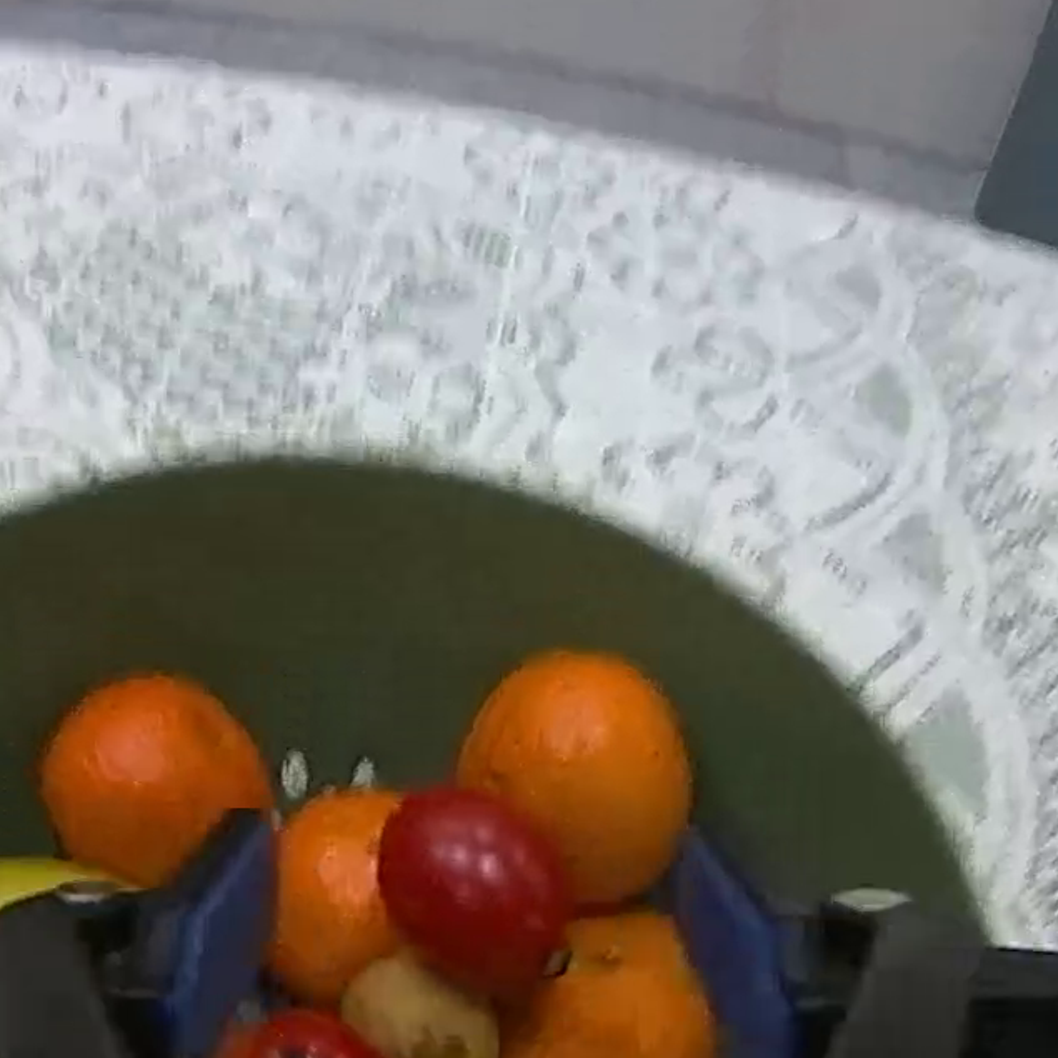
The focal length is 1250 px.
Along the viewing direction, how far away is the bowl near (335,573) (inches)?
The depth of the bowl near (335,573) is 9.2 inches.

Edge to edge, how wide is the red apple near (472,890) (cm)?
The estimated width of the red apple near (472,890) is 3.4 centimeters.

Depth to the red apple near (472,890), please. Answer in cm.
The red apple near (472,890) sits 19.0 centimeters from the camera.

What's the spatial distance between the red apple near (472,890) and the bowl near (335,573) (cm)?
Taking depth into account, the red apple near (472,890) and the bowl near (335,573) are 7.0 centimeters apart.

